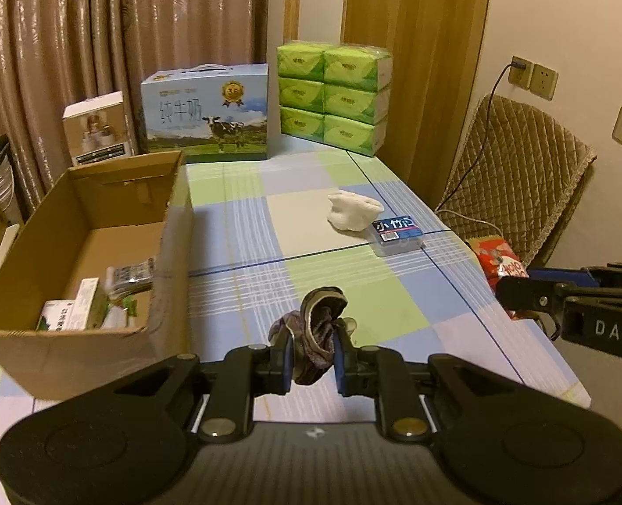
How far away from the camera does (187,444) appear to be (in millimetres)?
53

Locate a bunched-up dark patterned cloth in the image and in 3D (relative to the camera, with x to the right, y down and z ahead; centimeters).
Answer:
(318,326), at (0.3, 3.3, 14.5)

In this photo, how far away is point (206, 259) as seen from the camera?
472 mm

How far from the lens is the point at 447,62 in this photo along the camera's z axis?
0.834m

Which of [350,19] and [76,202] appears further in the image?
[350,19]

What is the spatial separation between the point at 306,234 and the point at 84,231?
39.6cm

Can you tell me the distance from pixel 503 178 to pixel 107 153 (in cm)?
102.7

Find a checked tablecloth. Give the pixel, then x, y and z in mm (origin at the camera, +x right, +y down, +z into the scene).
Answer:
(245, 239), at (-103, -21, 512)

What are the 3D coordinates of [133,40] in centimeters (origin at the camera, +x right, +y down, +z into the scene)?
(-79.9, -95.2, 107.9)

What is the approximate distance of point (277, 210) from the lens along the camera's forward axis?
0.577 metres

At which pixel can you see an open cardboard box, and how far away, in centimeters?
[105,256], 45.5 centimeters

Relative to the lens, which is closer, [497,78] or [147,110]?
[147,110]

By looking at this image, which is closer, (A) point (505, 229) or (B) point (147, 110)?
(B) point (147, 110)

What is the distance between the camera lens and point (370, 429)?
6.0cm

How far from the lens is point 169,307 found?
29.3 centimetres

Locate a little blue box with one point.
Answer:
(398,235)

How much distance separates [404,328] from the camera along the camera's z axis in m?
0.395

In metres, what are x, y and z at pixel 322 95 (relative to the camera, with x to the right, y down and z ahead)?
(0.026, -0.373, 0.719)

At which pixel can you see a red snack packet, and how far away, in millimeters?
(502,261), 189 millimeters

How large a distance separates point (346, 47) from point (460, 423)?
76.9 centimetres

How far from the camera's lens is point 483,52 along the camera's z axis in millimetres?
823

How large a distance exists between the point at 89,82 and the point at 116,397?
1.616m
